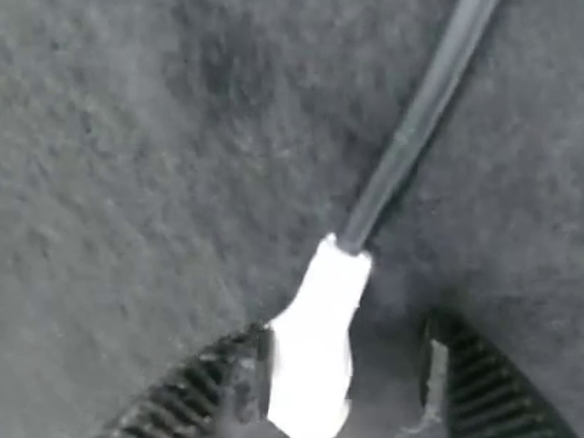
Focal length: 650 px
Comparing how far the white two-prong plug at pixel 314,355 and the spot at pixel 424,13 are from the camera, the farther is the white two-prong plug at pixel 314,355.
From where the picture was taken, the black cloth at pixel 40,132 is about 10.5 centimeters away.
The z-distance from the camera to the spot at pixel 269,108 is 9.3 centimeters.
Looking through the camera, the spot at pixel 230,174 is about 10.0 centimeters away.
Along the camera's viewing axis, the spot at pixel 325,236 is 10.6 centimeters out.
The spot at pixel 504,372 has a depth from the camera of 10.2 centimeters.
